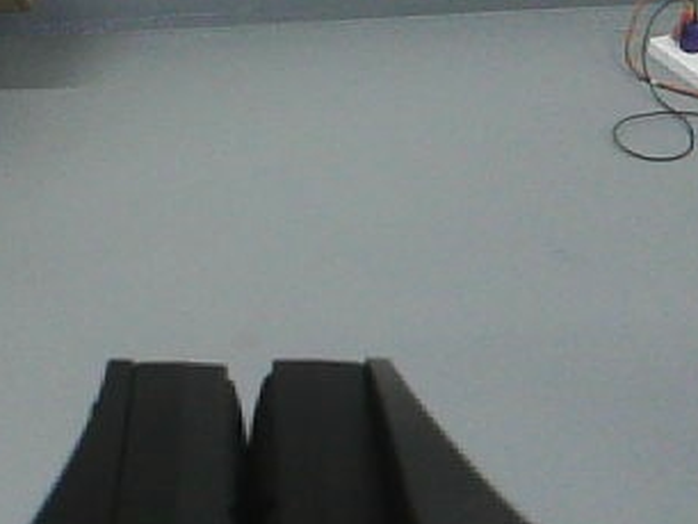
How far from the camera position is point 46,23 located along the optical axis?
87.14 inches

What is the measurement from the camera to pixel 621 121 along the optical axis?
6.548 feet

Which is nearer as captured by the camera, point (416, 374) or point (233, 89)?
point (416, 374)

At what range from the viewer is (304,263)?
164.9 centimetres

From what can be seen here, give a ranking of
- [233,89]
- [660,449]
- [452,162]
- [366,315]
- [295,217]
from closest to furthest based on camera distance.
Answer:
1. [660,449]
2. [366,315]
3. [295,217]
4. [452,162]
5. [233,89]

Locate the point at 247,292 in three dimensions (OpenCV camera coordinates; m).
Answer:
(-0.142, 0.043, 1.588)

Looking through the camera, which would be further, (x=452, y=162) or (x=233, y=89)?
(x=233, y=89)

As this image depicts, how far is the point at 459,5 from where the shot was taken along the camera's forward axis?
231.4 cm

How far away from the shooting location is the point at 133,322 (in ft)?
5.027

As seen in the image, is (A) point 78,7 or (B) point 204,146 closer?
(B) point 204,146

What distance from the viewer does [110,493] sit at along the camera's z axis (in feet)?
0.336

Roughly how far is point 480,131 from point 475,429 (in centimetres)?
70.3

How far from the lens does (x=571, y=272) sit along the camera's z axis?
165.5 cm

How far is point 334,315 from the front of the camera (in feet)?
5.118

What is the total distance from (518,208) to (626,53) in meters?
0.584

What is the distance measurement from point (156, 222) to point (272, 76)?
1.637 ft

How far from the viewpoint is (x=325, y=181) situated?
1823 millimetres

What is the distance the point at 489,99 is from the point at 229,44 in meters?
0.531

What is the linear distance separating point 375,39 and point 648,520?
1.193m

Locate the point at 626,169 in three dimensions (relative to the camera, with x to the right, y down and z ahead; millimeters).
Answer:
(444, -151, 1871)

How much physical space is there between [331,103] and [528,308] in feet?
2.035

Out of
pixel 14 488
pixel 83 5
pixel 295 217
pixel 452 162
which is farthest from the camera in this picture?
pixel 83 5

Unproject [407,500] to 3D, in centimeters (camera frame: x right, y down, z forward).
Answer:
(0.5, 2.0, 10.2)
